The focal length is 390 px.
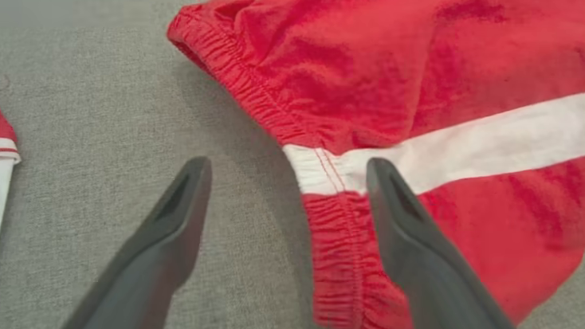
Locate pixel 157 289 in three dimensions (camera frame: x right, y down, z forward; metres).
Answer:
(-0.025, 0.023, 0.073)

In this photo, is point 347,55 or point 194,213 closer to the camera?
point 194,213

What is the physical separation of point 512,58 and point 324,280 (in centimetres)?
13.4

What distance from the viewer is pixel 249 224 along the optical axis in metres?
0.191

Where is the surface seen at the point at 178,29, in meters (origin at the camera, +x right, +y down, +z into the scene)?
(-0.060, -0.072, 0.200)

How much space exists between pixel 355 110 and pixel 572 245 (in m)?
0.115

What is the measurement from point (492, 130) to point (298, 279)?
0.115 m

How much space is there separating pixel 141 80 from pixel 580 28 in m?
0.240

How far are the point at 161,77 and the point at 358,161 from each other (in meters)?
0.147

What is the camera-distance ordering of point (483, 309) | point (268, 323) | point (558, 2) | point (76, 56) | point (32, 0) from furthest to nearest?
point (32, 0)
point (76, 56)
point (558, 2)
point (268, 323)
point (483, 309)

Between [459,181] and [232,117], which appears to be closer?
[459,181]

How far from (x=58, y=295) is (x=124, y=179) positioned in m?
0.062

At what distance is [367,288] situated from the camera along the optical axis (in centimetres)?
14.0

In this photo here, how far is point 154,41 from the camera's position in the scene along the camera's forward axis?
0.872 ft

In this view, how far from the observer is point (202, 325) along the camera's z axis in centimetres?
16.6

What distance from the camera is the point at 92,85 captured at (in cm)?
23.7

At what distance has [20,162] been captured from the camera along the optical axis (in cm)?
20.3

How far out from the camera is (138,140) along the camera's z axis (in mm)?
214

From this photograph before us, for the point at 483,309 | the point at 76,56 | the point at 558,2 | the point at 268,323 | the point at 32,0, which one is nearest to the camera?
the point at 483,309

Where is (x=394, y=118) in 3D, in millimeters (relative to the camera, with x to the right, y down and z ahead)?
(46, -21, 179)

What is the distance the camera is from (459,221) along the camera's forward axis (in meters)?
0.172

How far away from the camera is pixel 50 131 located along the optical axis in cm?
21.5

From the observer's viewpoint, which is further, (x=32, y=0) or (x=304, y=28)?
(x=32, y=0)
